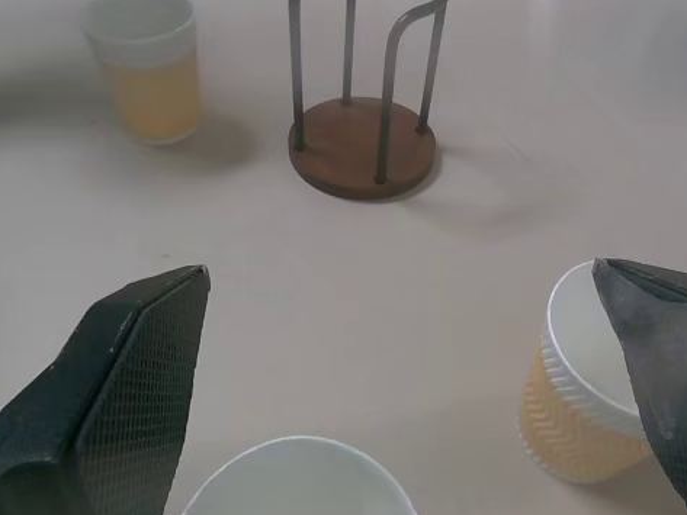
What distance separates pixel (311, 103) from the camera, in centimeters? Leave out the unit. 44.5
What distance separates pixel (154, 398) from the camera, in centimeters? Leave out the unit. 7.6
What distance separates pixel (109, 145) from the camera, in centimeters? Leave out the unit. 40.6
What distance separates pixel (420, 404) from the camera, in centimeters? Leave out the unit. 29.0
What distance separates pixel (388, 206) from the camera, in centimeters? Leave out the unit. 37.8
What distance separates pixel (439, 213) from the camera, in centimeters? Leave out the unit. 37.6
